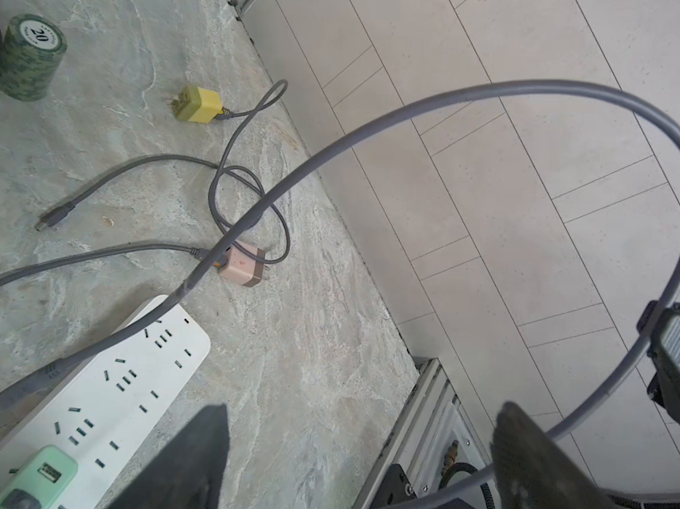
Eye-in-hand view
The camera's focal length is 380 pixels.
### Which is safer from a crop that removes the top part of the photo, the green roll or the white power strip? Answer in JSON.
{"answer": "the white power strip"}

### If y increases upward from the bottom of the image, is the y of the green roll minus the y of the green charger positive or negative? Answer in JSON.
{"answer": "positive"}

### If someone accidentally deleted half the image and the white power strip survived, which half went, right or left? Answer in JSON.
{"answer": "right"}

